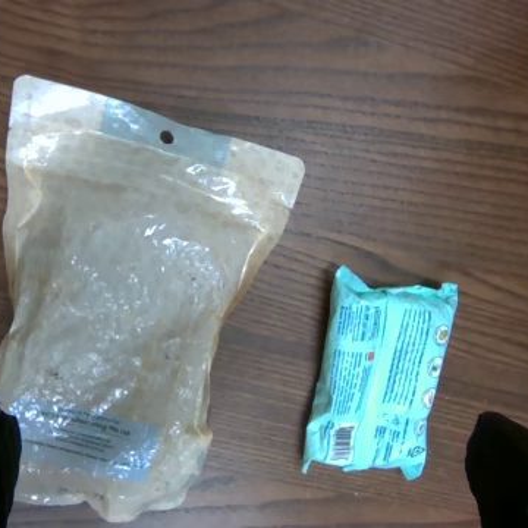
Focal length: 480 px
Q1. What is the depth value of the teal packet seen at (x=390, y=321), in cm? A rough figure will do.
A1. 27

Q2. How far is the teal packet displaced sideways from the gripper fingers, in cm? A rough figure will do.
A2. right by 9

